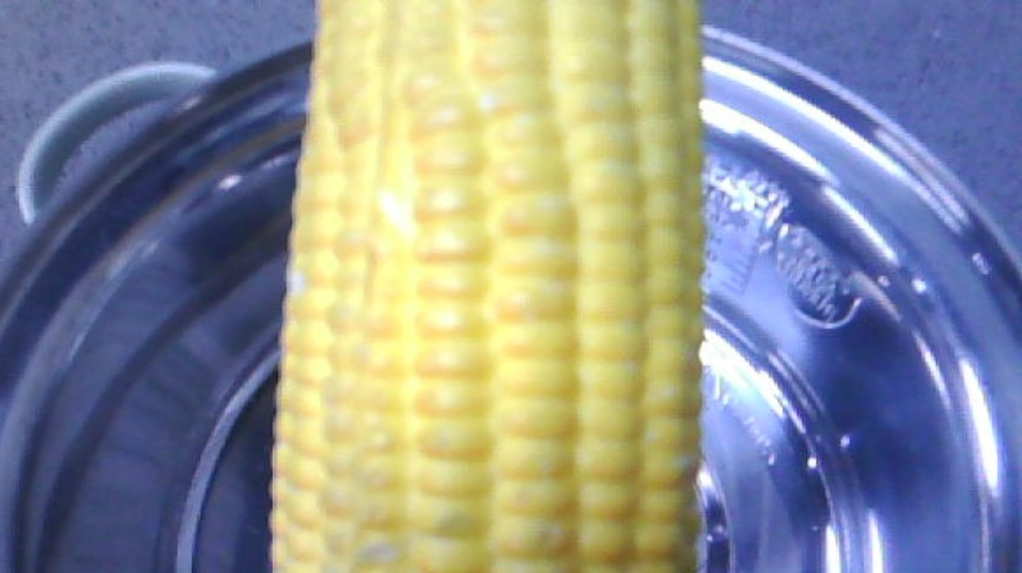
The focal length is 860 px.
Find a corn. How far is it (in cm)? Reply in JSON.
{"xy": [484, 522], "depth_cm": 7.3}
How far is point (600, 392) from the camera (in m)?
0.08
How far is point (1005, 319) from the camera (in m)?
0.17
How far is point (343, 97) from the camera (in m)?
0.08
